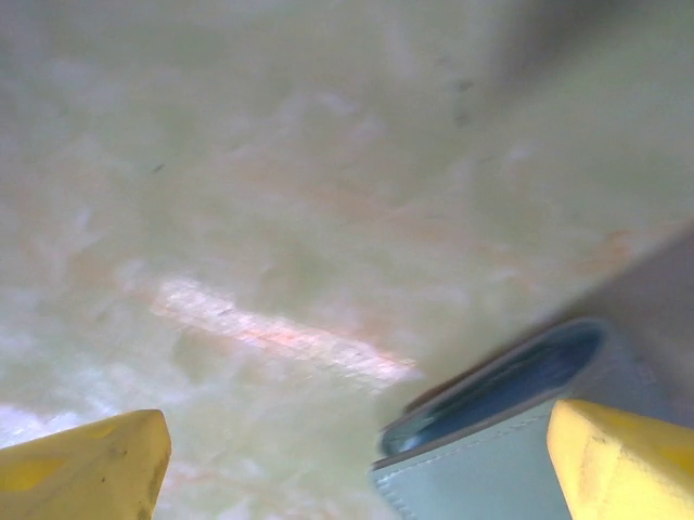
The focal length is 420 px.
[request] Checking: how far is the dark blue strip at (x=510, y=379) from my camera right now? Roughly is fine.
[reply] 12 cm
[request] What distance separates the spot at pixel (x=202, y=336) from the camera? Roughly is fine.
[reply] 13 cm
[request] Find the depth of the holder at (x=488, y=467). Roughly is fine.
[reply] 11 cm
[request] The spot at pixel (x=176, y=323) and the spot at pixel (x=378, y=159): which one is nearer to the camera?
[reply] the spot at pixel (x=378, y=159)
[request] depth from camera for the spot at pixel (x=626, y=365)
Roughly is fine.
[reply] 11 cm
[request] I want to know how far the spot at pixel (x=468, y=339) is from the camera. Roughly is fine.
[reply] 12 cm
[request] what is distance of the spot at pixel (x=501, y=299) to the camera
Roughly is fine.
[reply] 11 cm
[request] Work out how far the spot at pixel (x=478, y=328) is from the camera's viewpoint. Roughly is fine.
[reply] 12 cm
